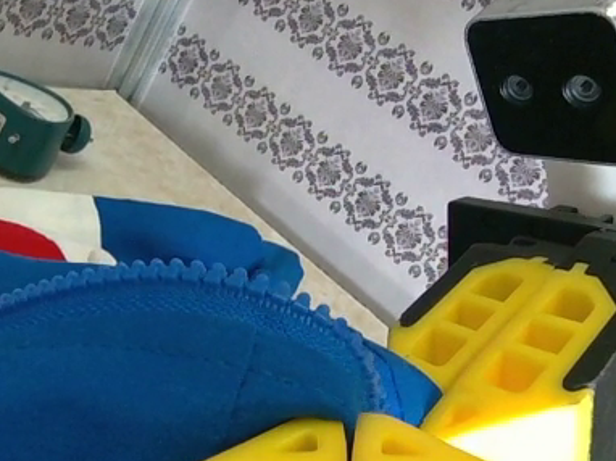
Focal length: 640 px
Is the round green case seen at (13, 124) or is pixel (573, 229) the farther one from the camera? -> The round green case seen at (13, 124)
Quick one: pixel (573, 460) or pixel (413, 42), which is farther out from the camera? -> Pixel (413, 42)
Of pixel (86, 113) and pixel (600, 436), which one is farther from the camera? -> Pixel (86, 113)
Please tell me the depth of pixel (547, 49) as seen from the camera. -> Approximately 15 centimetres
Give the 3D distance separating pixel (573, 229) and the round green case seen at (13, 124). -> Approximately 46 centimetres
